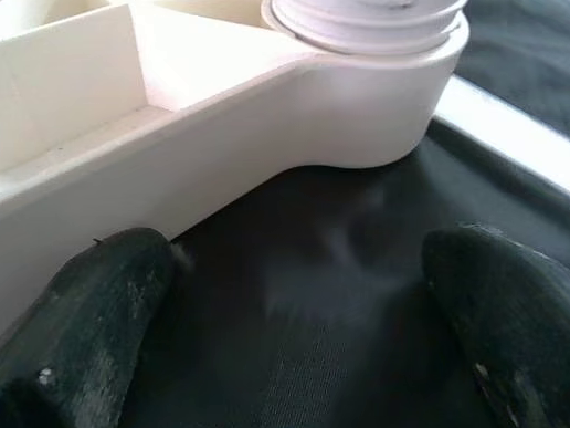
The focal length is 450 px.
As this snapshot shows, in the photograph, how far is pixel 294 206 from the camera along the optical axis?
4.64 inches

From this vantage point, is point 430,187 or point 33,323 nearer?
point 33,323

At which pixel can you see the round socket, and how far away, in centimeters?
(369,65), 10.0 centimeters

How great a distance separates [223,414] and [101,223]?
4.2cm

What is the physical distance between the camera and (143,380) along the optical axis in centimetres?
8.3

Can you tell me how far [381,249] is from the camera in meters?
0.11

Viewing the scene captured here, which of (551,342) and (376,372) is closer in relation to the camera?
(551,342)

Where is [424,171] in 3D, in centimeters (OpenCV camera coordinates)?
(4.0, -1.2, 13.2)

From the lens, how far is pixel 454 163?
0.441 ft

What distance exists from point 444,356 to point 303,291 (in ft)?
0.10

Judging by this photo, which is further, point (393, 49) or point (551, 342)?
point (393, 49)

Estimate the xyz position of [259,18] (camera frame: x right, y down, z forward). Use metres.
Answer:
(-0.007, -0.052, 0.117)

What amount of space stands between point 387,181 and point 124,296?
8.1cm

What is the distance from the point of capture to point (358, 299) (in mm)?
100

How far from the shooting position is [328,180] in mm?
125

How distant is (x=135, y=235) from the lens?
3.15 inches

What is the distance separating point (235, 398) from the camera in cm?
8.3

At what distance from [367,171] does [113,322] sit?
8.3 centimetres
